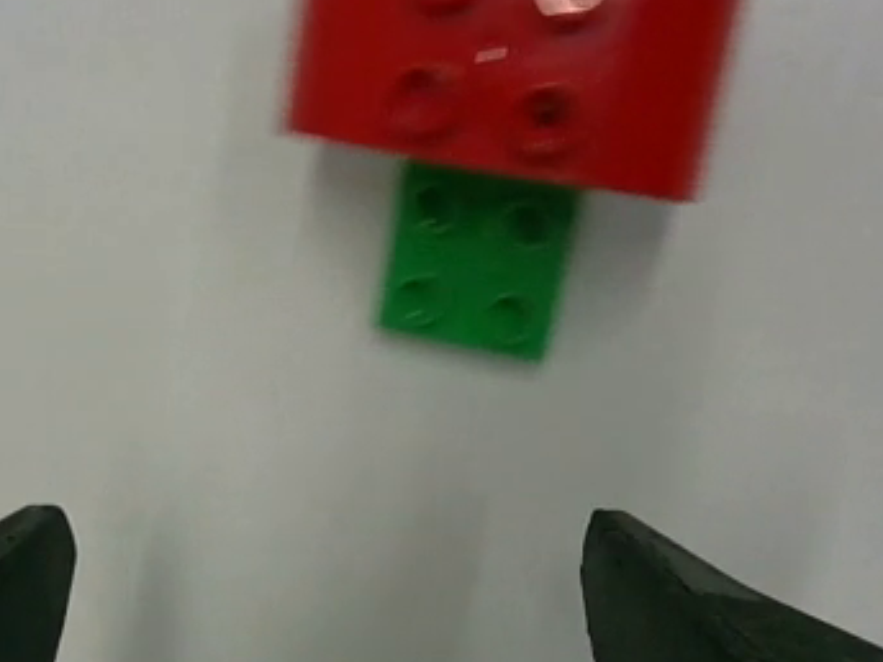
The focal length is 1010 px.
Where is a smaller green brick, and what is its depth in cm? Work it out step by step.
Position in the image: (481, 260)
Edges: (391, 244), (562, 278)
Span in the image = sqrt((562 - 391)^2 + (278 - 244)^2) = 174 px
Actual span ≈ 3.0 cm
Distance = focal length * actual span / span in the image = 1010 * 3.0 / 174 = 17.4 cm
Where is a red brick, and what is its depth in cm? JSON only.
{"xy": [514, 44], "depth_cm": 12.6}
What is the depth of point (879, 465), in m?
0.18
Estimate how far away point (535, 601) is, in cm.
19.9
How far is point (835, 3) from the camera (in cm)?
16.3
